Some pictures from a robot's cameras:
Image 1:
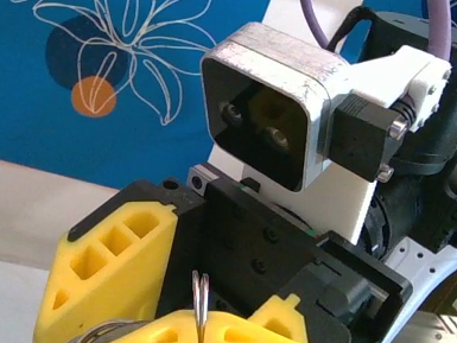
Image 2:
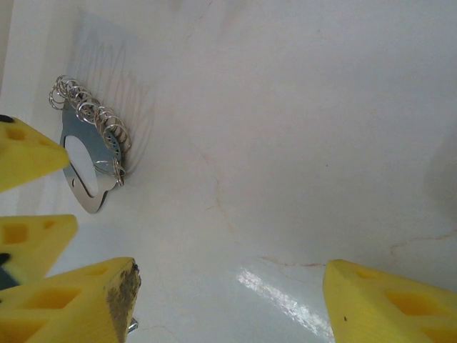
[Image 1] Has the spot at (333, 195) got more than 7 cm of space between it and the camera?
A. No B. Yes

B.

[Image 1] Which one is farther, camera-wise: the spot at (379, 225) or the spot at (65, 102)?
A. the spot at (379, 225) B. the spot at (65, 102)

B.

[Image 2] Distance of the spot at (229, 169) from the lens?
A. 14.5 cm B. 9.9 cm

A.

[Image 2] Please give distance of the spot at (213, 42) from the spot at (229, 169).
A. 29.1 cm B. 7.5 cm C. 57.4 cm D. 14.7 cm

B.

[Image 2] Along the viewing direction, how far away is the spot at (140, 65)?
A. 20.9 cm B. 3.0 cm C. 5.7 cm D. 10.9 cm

A.

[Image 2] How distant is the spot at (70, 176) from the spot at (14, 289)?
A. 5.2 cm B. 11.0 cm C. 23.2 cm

C.

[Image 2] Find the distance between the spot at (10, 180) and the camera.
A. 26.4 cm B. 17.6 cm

B.

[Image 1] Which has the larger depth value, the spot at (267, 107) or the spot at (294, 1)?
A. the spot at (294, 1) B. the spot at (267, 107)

A.

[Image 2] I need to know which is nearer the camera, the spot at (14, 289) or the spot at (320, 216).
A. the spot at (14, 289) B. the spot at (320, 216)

A.

